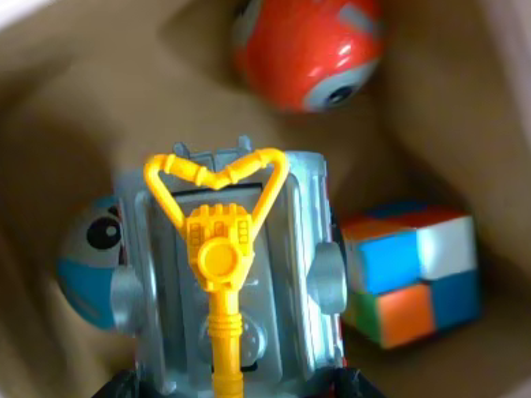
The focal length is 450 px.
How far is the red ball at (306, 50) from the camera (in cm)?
17.0
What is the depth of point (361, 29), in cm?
15.7
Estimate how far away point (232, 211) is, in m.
0.074
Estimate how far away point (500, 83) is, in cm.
14.1
